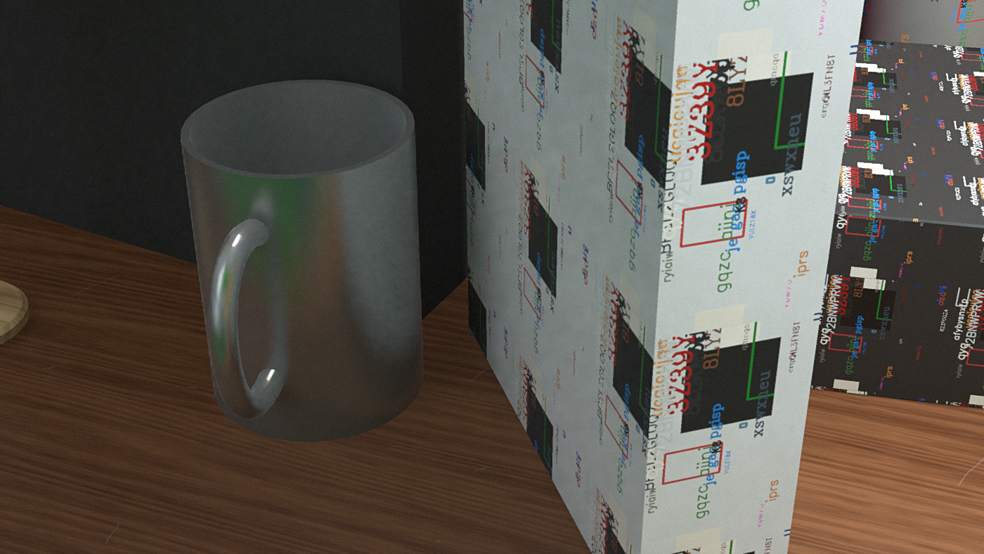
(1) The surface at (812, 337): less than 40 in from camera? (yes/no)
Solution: Yes
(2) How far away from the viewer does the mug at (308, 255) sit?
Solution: Approximately 19.4 in
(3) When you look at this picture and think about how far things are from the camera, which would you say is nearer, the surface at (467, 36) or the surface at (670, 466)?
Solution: The surface at (670, 466)
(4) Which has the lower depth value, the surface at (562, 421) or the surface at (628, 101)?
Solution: The surface at (628, 101)
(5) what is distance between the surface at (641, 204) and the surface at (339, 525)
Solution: Approximately 7.2 in
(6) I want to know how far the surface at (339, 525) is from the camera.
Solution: Approximately 19.5 in
